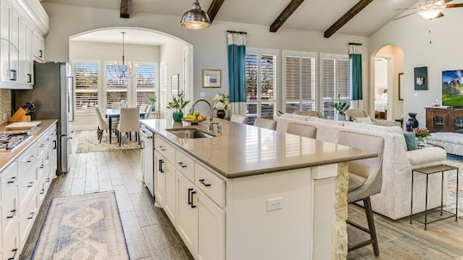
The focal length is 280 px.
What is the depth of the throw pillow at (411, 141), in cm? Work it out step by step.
Opposite edges: (409, 131), (413, 150)
Physical span ≈ 22.9 cm
Apparent span = √((413 - 409)² + (150 - 131)²) = 19 px
Distance = focal length · physical span / apparent span = 280 · 22.9 / 19 = 337.5 cm
